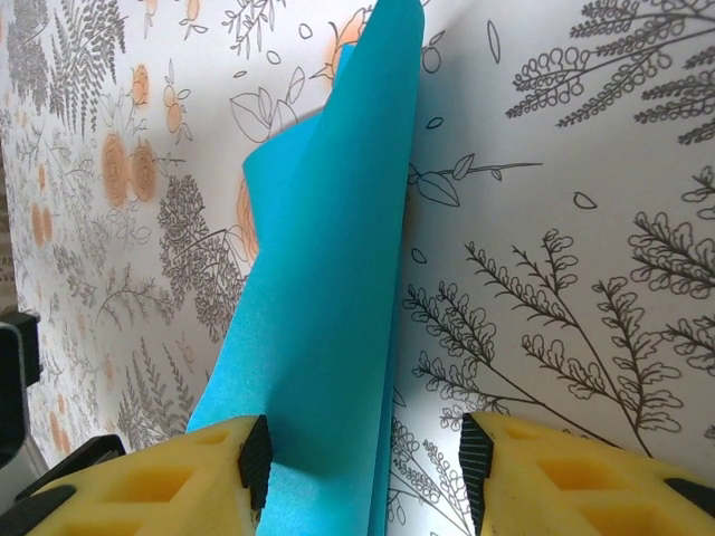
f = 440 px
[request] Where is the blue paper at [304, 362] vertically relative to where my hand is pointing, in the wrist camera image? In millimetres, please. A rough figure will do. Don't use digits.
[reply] fifteen millimetres up
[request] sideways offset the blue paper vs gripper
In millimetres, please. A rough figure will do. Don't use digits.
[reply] thirteen millimetres to the left
